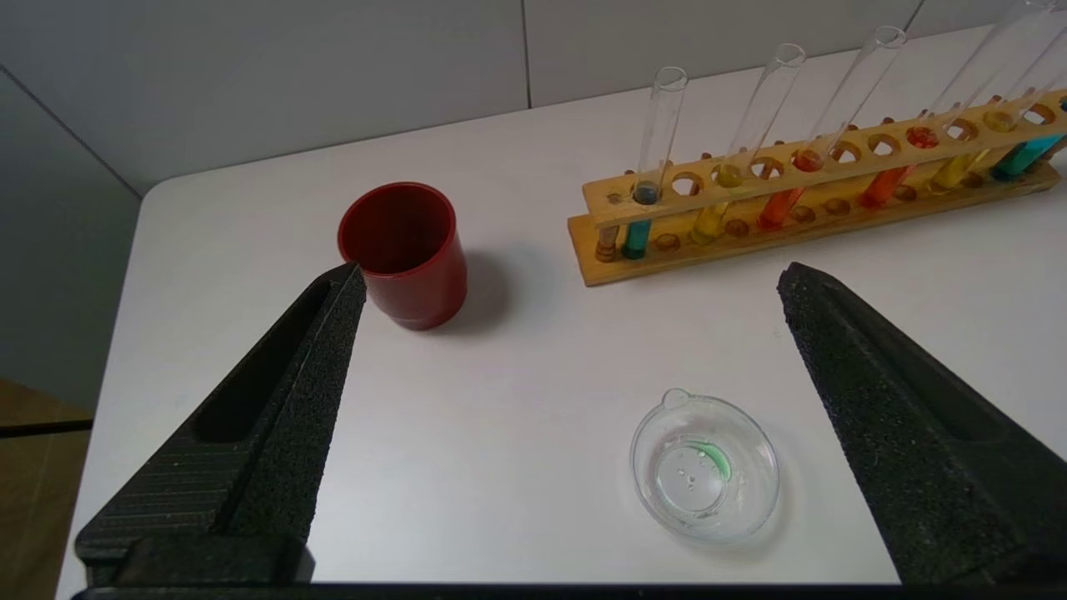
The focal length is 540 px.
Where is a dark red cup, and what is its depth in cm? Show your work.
Position in the image: (398, 236)
Edge pixels: (369, 191), (454, 314)
Span in the image = √((454 - 369)² + (314 - 191)²) = 150 px
Actual span ≈ 11.1 cm
Distance = focal length · actual span / span in the image = 540 · 11.1 / 150 = 40.0 cm
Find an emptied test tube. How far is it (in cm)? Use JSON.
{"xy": [783, 65], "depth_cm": 28.8}
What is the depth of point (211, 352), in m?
0.434
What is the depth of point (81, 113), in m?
0.453
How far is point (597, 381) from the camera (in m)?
0.402
